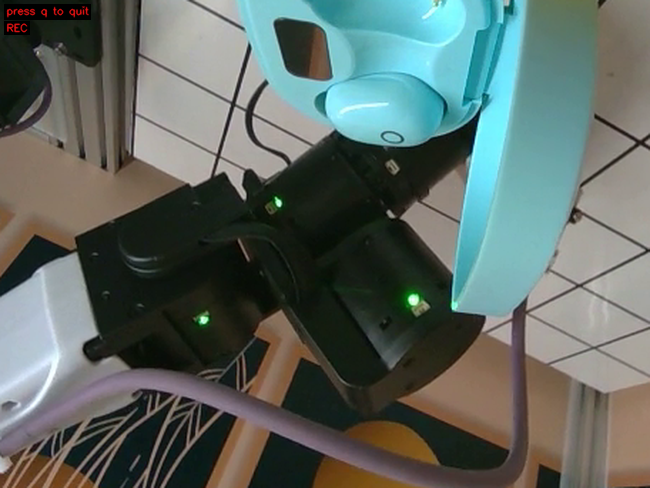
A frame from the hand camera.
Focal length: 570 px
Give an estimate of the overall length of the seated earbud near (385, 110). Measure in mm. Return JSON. {"estimate_mm": 20}
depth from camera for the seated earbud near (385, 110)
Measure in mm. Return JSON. {"estimate_mm": 92}
